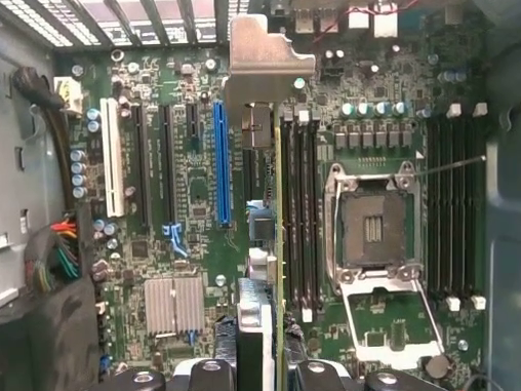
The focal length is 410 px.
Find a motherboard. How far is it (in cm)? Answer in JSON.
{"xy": [389, 112], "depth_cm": 31.0}
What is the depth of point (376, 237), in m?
0.32
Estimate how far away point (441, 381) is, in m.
0.33
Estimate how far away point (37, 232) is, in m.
0.25
